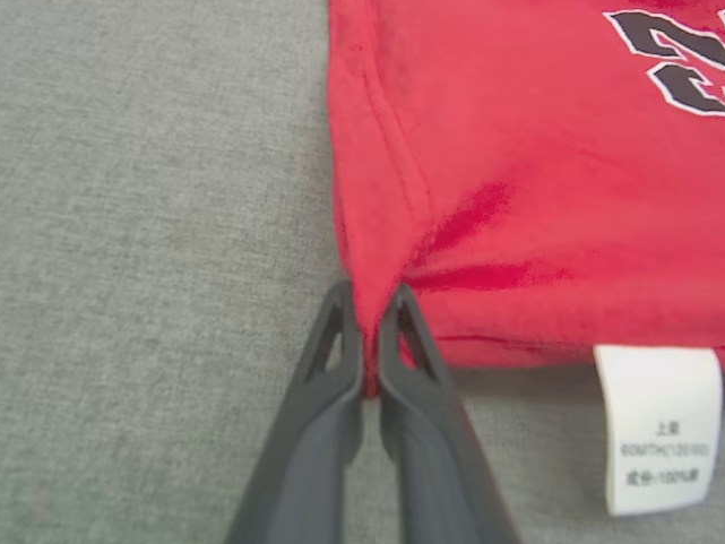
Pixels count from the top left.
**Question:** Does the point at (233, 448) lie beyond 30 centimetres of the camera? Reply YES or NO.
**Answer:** NO.

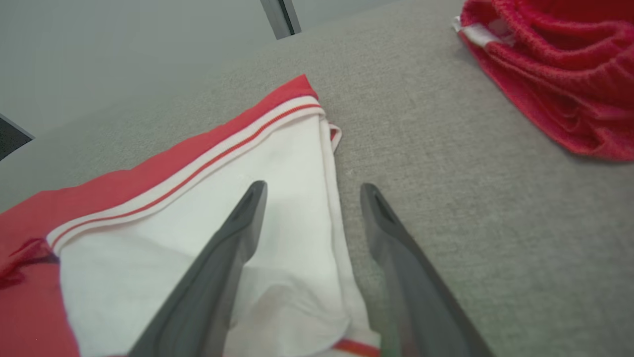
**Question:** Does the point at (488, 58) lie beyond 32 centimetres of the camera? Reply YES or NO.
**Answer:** NO.

